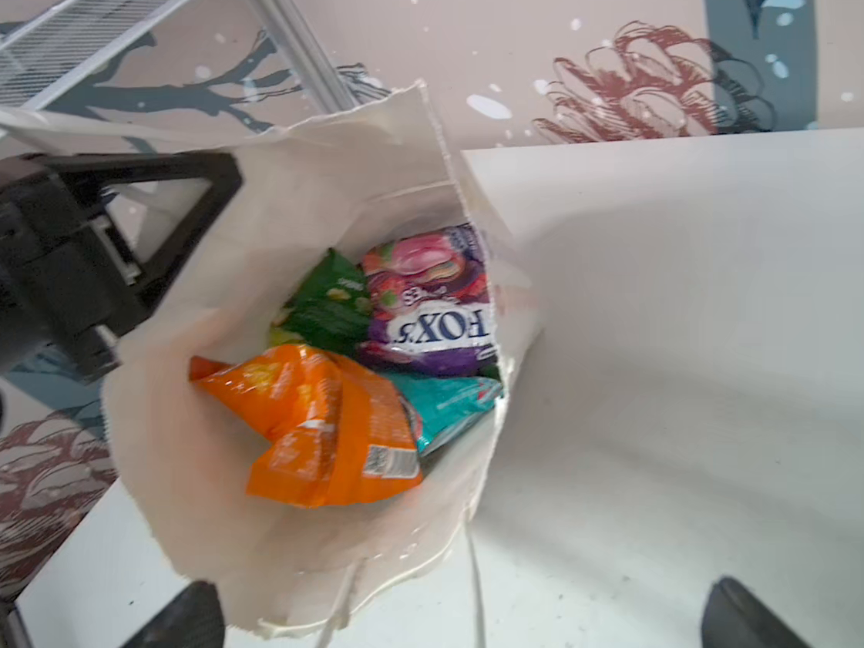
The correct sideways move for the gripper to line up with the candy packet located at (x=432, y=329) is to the left.
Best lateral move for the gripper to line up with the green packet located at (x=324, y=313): left.
